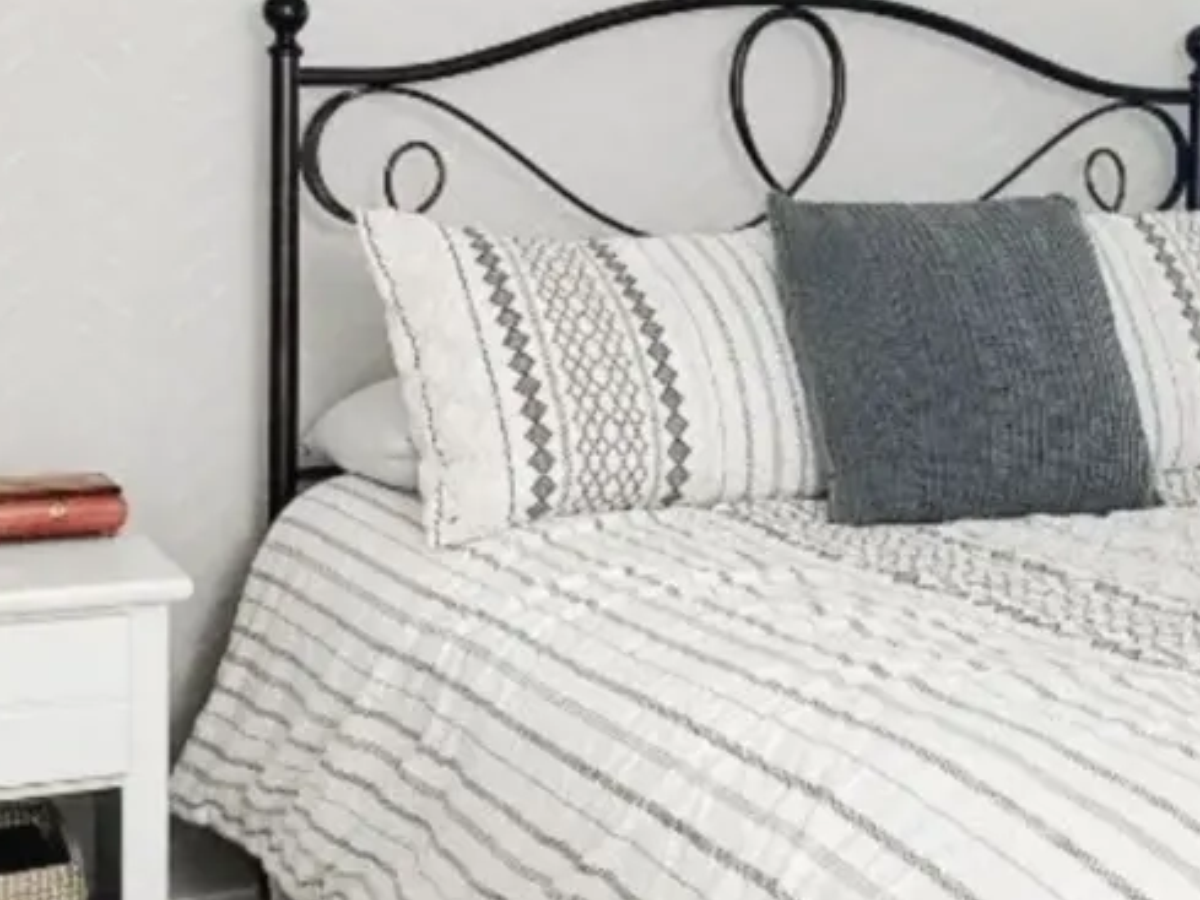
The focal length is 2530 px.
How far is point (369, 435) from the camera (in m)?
3.10
